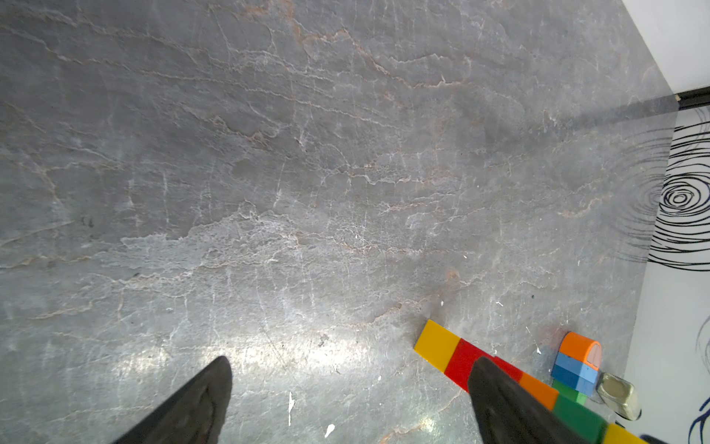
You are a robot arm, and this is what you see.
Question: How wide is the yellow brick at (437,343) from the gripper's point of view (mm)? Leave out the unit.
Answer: 33

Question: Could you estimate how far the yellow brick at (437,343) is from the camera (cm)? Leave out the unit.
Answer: 22.6

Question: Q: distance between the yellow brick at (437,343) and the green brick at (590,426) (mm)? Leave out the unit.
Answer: 108

